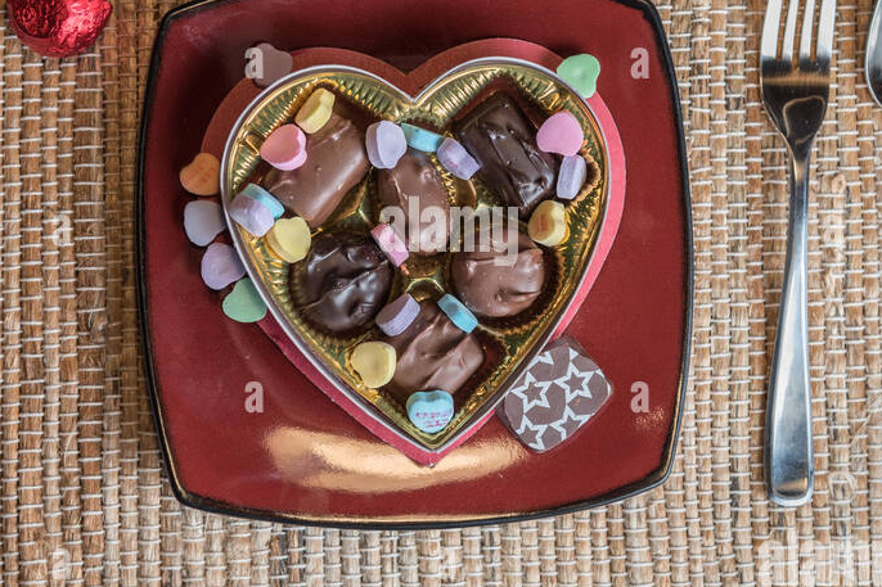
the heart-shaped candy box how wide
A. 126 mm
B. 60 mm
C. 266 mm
A
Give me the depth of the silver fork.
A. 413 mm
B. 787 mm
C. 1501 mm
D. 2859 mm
A
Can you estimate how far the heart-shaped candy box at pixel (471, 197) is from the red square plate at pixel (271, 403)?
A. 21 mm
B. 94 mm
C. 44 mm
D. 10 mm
B
